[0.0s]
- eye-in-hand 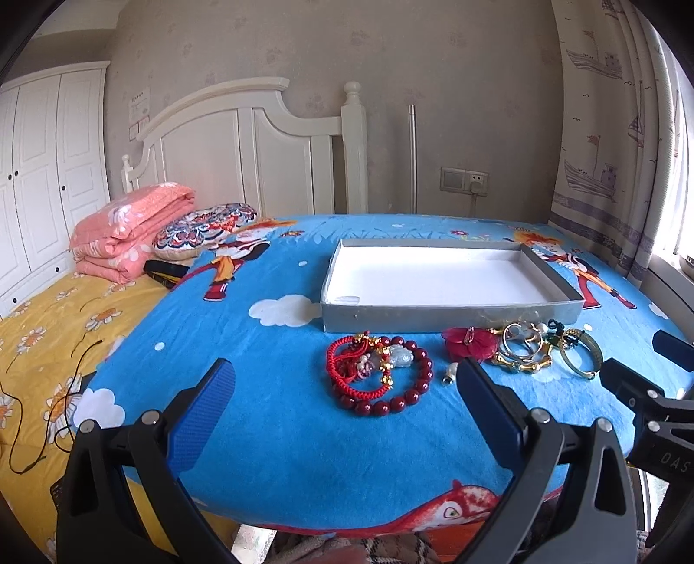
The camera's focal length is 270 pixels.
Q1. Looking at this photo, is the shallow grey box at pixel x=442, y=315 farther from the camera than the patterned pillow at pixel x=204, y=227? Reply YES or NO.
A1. NO.

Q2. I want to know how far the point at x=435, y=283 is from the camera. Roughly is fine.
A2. 31 centimetres.

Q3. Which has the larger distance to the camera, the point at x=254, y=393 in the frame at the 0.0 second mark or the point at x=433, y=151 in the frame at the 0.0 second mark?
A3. The point at x=433, y=151 in the frame at the 0.0 second mark.

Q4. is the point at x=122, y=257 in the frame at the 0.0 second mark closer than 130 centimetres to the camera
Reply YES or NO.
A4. YES.

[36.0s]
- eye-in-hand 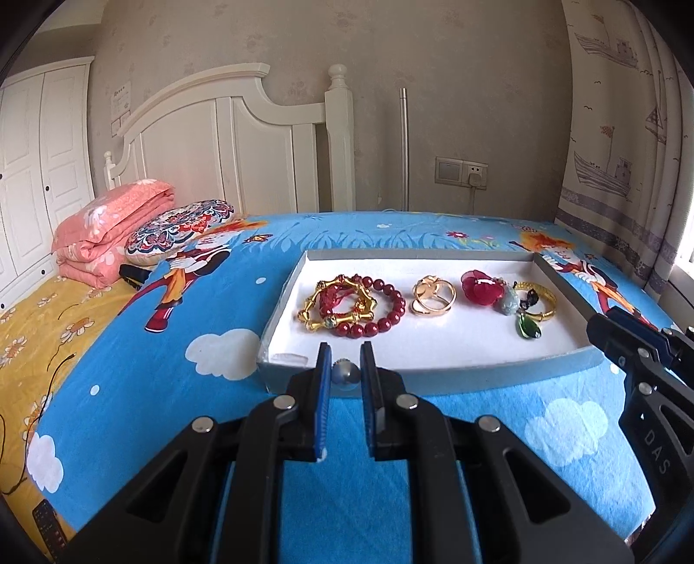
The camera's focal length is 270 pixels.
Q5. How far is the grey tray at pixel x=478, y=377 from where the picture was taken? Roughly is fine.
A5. 15 centimetres.

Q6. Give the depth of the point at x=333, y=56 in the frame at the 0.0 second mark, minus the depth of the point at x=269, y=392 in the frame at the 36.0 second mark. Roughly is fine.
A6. 55 centimetres.

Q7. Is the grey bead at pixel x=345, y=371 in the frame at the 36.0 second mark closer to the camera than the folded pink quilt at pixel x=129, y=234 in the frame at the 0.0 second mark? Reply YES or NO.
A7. YES.

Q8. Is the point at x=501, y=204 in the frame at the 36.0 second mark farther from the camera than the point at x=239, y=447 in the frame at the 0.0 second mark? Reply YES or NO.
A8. YES.

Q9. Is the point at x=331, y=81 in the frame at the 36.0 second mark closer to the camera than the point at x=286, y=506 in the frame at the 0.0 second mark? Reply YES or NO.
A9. NO.

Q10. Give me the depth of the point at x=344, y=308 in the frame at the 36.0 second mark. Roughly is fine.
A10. 24 centimetres.

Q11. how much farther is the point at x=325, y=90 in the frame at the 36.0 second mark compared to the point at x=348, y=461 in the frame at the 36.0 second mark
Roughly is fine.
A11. 58 centimetres.

